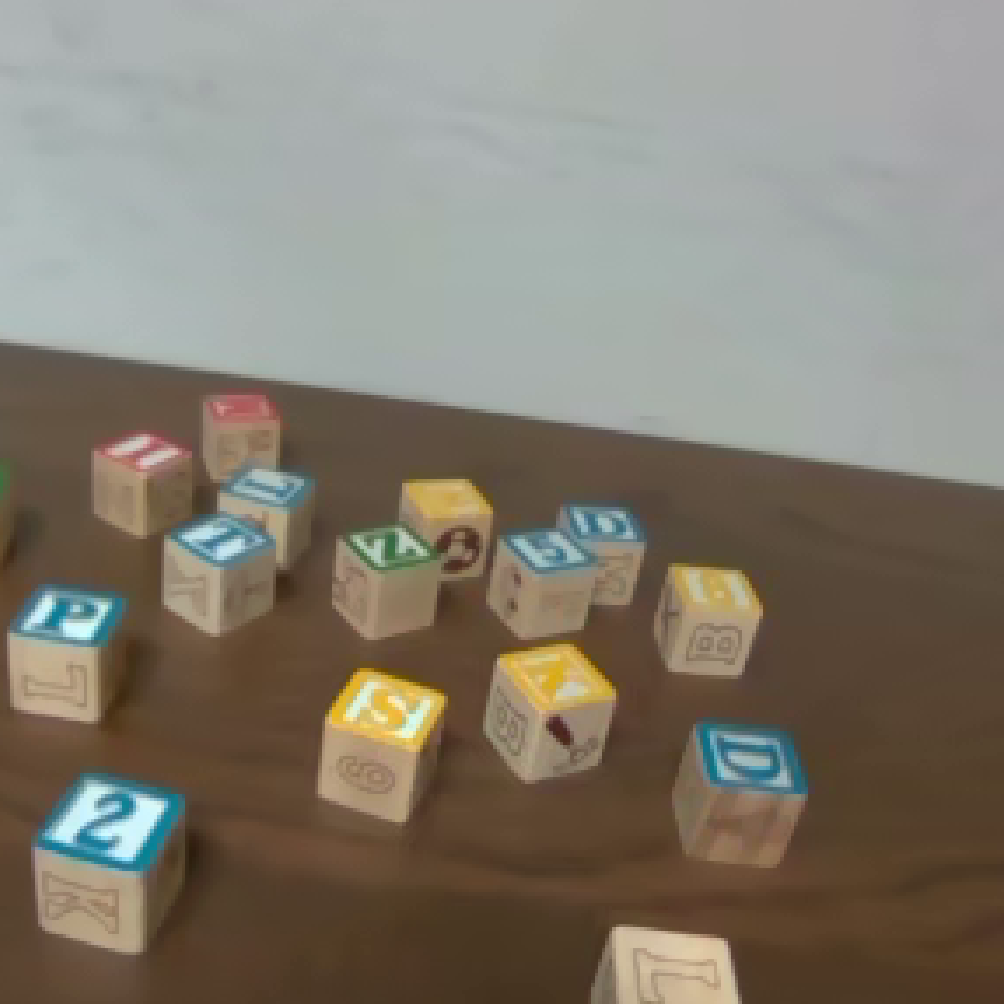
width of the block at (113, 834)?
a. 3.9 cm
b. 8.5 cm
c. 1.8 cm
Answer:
a
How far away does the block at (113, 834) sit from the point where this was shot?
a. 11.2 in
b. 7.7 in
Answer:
a
